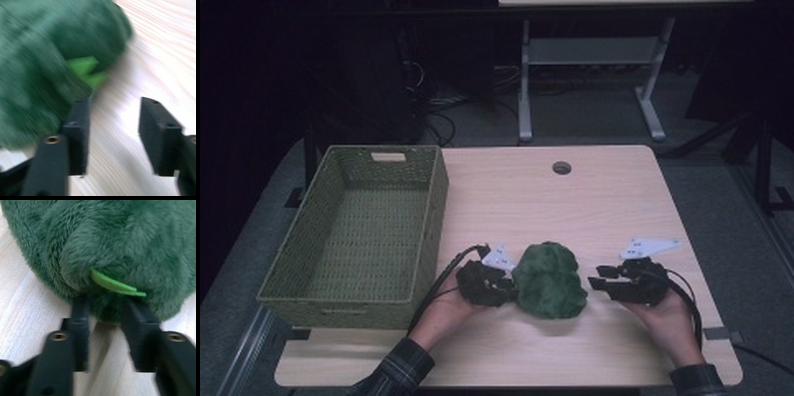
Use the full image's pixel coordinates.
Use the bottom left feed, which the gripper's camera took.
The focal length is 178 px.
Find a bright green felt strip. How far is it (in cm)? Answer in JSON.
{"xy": [114, 286], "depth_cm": 8.1}
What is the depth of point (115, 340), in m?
0.126
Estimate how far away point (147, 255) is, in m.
0.093
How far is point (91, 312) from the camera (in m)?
0.099
